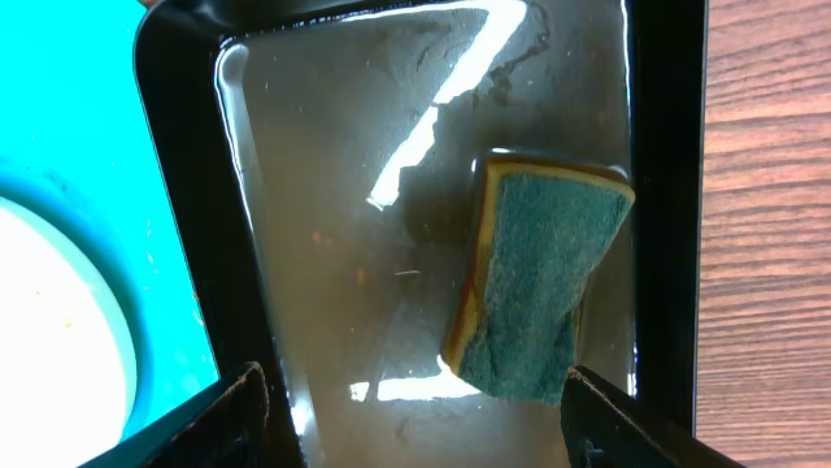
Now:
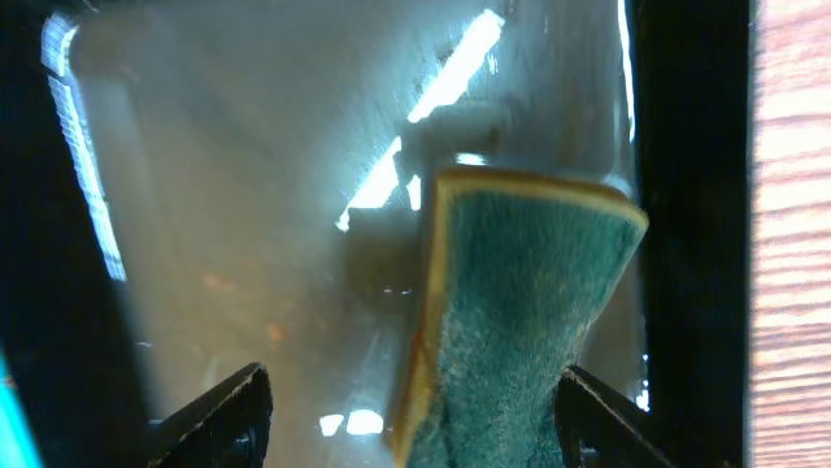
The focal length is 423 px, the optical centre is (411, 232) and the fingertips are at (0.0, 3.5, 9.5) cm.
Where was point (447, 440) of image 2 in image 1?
[490, 347]
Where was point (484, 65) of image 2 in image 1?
[522, 80]
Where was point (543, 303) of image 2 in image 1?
[560, 250]
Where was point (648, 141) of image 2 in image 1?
[640, 139]
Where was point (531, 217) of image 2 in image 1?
[554, 191]
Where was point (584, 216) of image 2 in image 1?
[591, 191]
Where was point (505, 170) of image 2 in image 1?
[536, 159]
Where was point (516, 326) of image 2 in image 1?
[541, 266]
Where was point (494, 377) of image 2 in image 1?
[524, 301]
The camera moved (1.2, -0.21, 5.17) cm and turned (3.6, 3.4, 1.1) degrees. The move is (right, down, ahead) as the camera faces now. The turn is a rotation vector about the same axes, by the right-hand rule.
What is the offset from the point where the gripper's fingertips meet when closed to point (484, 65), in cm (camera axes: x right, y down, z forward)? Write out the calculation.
In image 1: (522, 80)
Lens distortion: small
Corrected for the turn = (522, 80) rotated by (-3.6, -3.4, -1.1) degrees = (491, 109)
Parallax in y = 109 - 65 = 44 px
Pixels from centre = 109 - 232 = -123 px
Depth = (focal length * move down - pixels from centre * move ahead) / parallax = (423 * (-0.21) - (-123) * 5.17) / 44 = (-88.83 - (-635.91)) / 44 = 547.08 / 44 = 12.4 cm
Right of the camera = (x - centre x) * depth / focal length = (484 - 411) * 12.4 / 423 = 2.1 cm
Down from the camera = (y - centre y) * depth / focal length = (65 - 232) * 12.4 / 423 = -4.9 cm
Offset = (right, down, depth) - fingertips = (2.1, -4.9, 12.4) - (0.0, 3.5, 9.5) = (2.1, -8.4, 2.9) cm
Between the fingers? no
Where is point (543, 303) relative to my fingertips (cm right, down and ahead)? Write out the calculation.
In image 1: (560, 250)
Lens distortion: small
Corrected for the turn = (560, 250) rotated by (-3.6, -3.4, -1.1) degrees = (533, 274)
Parallax in y = 274 - 303 = -29 px
Pixels from centre = 274 - 232 = 42 px
Depth = (focal length * move down - pixels from centre * move ahead) / parallax = (423 * (-0.21) - 42 * 5.17) / (-29) = (-88.83 - 217.14) / (-29) = -305.97 / (-29) = 10.6 cm
Right of the camera = (x - centre x) * depth / focal length = (543 - 411) * 10.6 / 423 = 3.3 cm
Down from the camera = (y - centre y) * depth / focal length = (303 - 232) * 10.6 / 423 = 1.8 cm
Offset = (right, down, depth) - fingertips = (3.3, 1.8, 10.6) - (0.0, 3.5, 9.5) = (3.3, -1.7, 1.1) cm
Between the fingers? no
